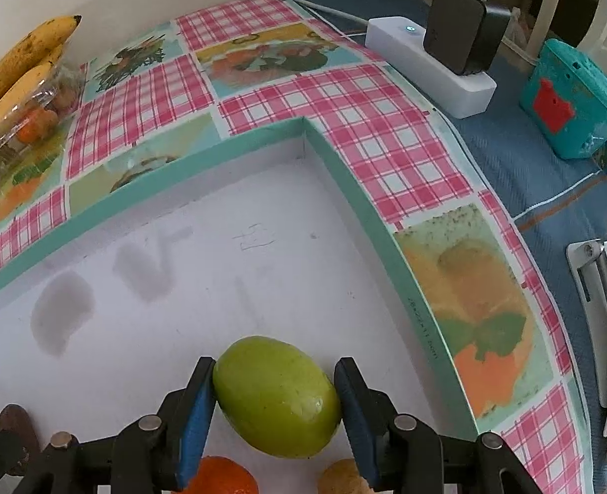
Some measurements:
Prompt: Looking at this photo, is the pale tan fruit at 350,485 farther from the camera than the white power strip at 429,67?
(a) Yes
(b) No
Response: b

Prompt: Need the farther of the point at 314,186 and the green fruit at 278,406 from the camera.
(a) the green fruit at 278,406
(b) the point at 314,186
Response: b

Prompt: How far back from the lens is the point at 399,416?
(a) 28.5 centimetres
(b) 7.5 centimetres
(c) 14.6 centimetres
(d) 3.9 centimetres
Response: b

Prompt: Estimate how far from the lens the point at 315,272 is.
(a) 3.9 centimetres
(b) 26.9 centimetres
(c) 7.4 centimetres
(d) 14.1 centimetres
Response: d

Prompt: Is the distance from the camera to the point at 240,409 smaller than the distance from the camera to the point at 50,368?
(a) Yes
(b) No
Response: a

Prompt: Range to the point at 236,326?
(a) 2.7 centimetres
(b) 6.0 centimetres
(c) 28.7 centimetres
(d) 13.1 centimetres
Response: d

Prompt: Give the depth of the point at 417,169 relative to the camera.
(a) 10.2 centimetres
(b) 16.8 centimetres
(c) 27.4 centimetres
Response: b

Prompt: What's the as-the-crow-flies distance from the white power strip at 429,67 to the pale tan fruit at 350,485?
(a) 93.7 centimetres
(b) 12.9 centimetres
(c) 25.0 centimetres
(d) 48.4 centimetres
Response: c

